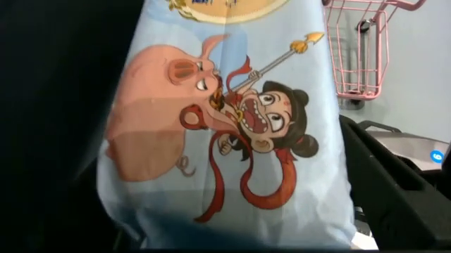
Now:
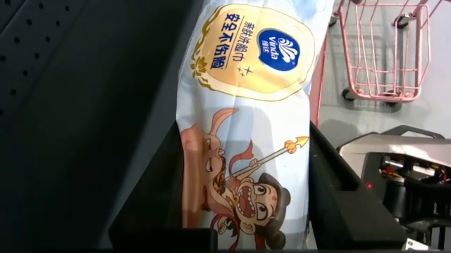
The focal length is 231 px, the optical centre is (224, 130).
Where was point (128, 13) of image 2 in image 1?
out of view
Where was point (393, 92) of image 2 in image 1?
[357, 90]
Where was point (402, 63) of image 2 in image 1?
[364, 64]
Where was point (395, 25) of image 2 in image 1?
[358, 29]
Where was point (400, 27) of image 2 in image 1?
[362, 31]
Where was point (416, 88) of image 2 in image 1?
[377, 87]
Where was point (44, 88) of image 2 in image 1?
out of view
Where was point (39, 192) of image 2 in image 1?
out of view
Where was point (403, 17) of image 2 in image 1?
[364, 22]
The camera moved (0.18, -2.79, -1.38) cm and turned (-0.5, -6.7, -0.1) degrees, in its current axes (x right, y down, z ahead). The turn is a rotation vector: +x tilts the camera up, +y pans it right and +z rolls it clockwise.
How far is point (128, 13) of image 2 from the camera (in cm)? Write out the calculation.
Same point in image 1: out of view, so can't triangulate
Estimated depth: about 28.2 cm
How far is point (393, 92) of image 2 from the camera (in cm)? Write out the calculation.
Same point in image 1: (357, 90)
Lens distortion: small
Corrected for the turn = (357, 90) rotated by (0.5, 6.7, 0.1) degrees = (396, 85)
Shift in y = 85 - 92 = -7 px, too small to triangulate
Estimated depth: about 105.6 cm
